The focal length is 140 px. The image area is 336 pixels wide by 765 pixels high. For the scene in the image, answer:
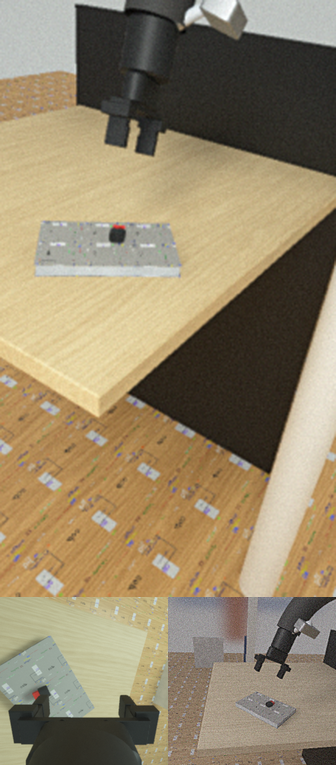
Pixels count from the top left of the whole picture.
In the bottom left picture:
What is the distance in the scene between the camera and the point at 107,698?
0.371 metres

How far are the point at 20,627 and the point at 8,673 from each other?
8.5 cm

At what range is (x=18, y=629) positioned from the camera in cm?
25.8

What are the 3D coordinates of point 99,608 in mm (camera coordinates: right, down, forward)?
(139, -638, 1256)

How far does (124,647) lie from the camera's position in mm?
348

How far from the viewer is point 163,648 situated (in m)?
1.653

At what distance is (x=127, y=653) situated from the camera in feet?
1.169

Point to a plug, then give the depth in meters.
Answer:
(41, 691), 0.270 meters

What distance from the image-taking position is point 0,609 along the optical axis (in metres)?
0.241

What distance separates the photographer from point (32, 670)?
0.270m

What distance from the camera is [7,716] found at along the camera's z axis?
0.292 meters

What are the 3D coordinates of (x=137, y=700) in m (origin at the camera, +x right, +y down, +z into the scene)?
(0.654, 0.235, 1.727)

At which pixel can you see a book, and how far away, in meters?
(40, 674), 0.276 meters
